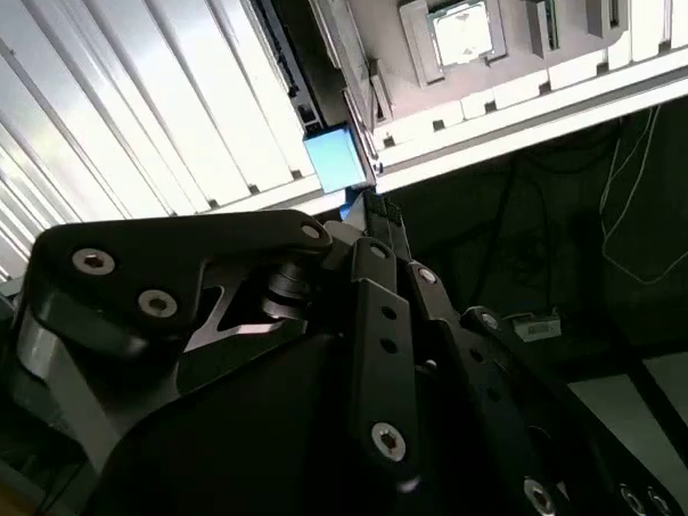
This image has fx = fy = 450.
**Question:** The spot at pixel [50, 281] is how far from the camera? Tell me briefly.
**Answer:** Roughly 6.7 cm from the viewpoint.

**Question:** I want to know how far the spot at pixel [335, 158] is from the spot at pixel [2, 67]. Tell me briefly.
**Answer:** The distance is about 29.9 cm.

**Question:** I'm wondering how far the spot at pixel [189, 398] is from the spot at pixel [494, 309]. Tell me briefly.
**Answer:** Around 158.1 cm.

